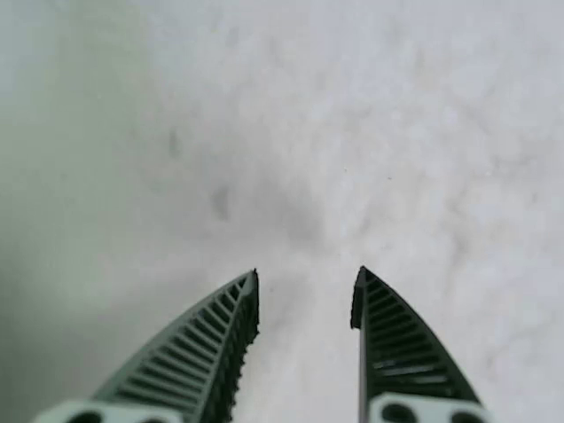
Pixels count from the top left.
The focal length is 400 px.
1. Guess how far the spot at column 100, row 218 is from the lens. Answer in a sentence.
It's roughly 135 millimetres from the lens.
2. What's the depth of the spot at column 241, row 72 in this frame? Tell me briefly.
Estimated at 124 millimetres.
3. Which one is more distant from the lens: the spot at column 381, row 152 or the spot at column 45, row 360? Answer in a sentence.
The spot at column 45, row 360 sits farther back.
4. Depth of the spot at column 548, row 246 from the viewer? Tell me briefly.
Estimated at 130 millimetres.
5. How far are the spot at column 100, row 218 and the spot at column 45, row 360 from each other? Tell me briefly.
Best guess: 59 millimetres.
